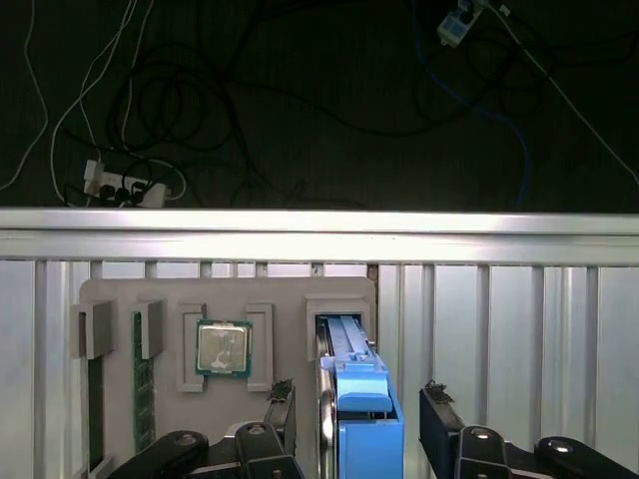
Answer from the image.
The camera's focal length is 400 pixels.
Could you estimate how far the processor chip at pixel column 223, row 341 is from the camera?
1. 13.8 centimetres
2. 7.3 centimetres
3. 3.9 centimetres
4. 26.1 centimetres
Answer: 4
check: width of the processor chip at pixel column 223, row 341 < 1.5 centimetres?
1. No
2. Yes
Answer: 1
